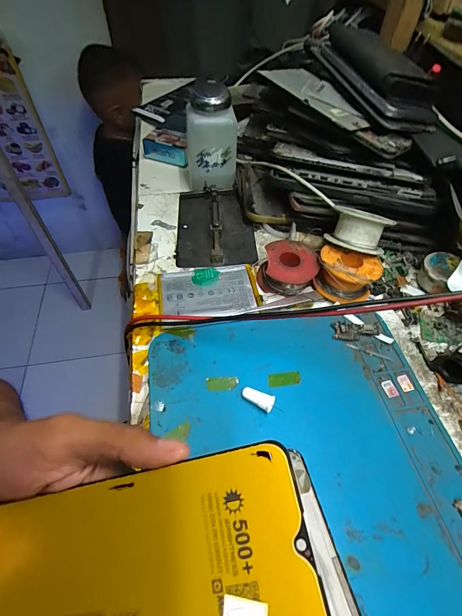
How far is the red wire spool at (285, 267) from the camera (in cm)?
29.1
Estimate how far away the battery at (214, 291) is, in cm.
28.5
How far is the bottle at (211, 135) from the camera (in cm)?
35.0
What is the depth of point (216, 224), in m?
0.329
